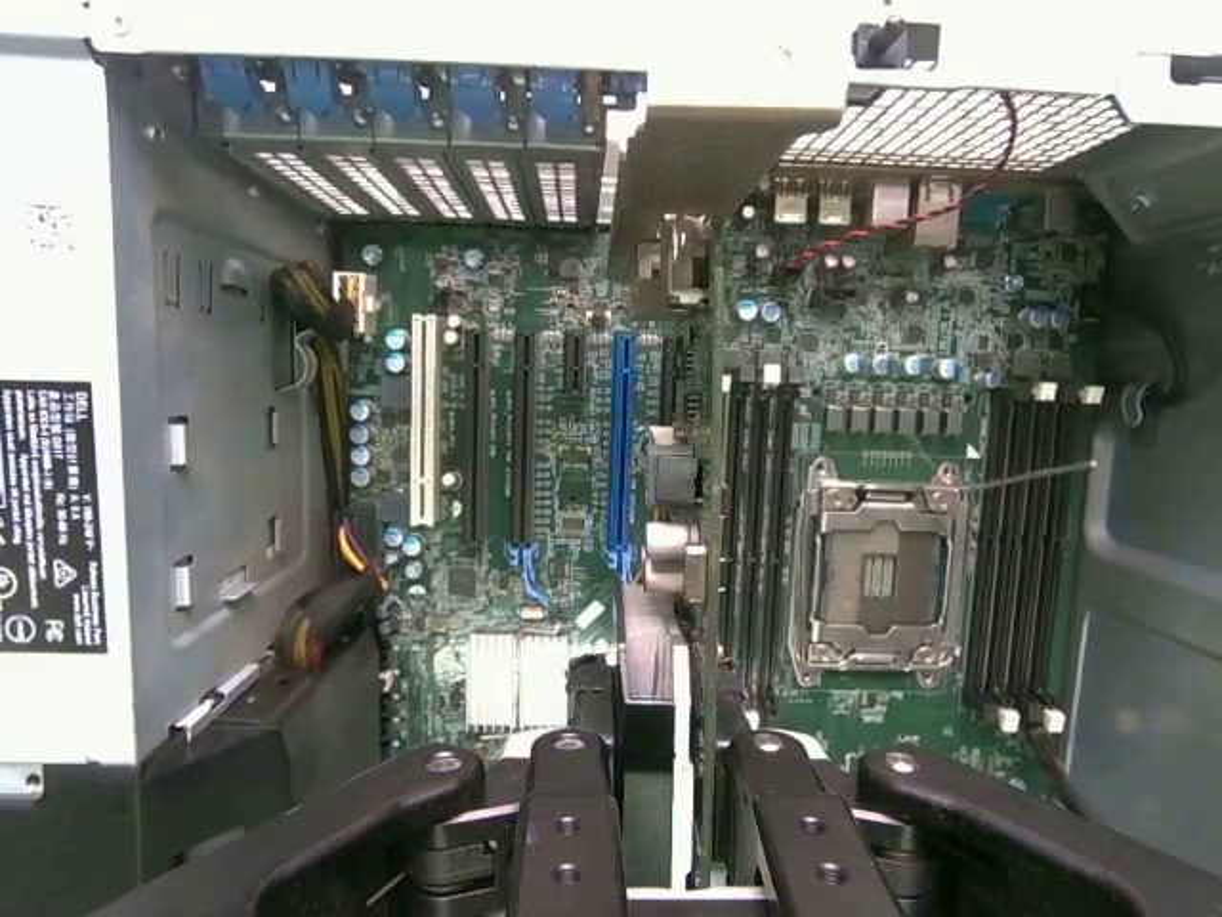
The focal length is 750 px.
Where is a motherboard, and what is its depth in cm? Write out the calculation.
Location: (875, 377)
Endpoints: (352, 462), (1083, 491)
Size in pixels = √((1083 - 352)² + (491 - 462)²) = 732 px
Real size ≈ 31.7 cm
Depth = focal length × real size / size in pixels = 750 × 31.7 / 732 = 32.5 cm
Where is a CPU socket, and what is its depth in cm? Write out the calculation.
Location: (881, 545)
Endpoints: (872, 670), (883, 483)
Size in pixels = √((883 - 872)² + (670 - 483)²) = 187 px
Real size ≈ 8.4 cm
Depth = focal length × real size / size in pixels = 750 × 8.4 / 187 = 33.7 cm
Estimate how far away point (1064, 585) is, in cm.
33.5
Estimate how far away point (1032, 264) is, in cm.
31.9
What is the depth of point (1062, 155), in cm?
25.9
